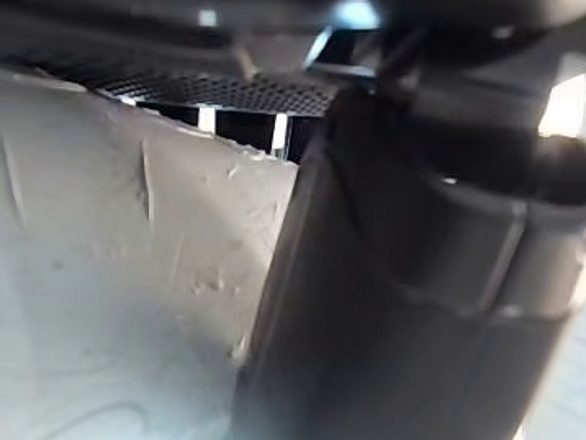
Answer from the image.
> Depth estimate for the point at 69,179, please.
Somewhere near 8.6 centimeters.
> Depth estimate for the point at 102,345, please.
Somewhere near 7.9 centimeters.
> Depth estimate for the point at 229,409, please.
Somewhere near 8.0 centimeters.
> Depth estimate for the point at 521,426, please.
Somewhere near 6.3 centimeters.
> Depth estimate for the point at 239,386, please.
Somewhere near 7.4 centimeters.
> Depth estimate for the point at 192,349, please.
Somewhere near 8.4 centimeters.
